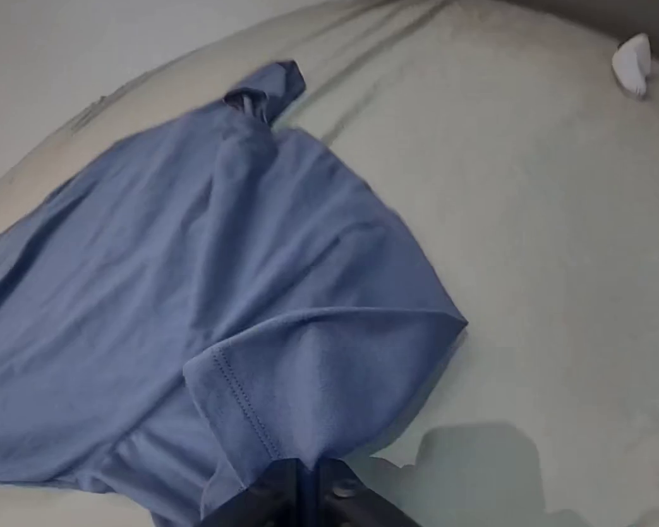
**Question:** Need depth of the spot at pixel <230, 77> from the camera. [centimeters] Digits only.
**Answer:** 61.4

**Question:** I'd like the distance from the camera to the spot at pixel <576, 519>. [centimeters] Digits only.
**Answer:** 9.6

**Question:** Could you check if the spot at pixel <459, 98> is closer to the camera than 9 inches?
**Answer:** No

